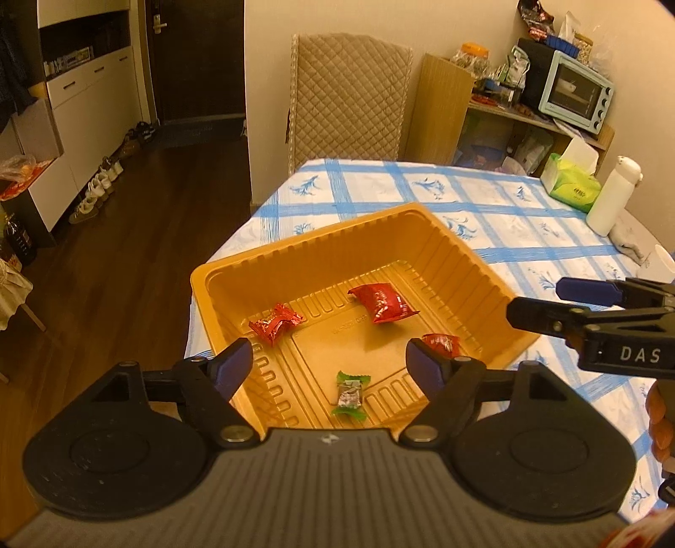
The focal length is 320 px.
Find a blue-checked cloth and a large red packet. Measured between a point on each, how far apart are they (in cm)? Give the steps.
Blue-checked cloth: at (485, 202), depth ≈ 51.6 cm
Large red packet: at (385, 302), depth ≈ 30.1 cm
Gap in the image plane ≈ 27.6 cm
Depth gap = 51.6 - 30.1 = 21.5 cm
Distance = √(gap in the image plane² + depth gap²) = √(27.6² + 21.5²) = 35.0 cm
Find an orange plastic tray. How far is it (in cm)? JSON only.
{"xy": [426, 219], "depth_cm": 35.3}
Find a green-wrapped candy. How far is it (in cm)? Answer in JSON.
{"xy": [349, 394], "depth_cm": 25.3}
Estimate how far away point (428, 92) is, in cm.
108.7
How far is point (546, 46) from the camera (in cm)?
79.6
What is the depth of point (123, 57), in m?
1.711
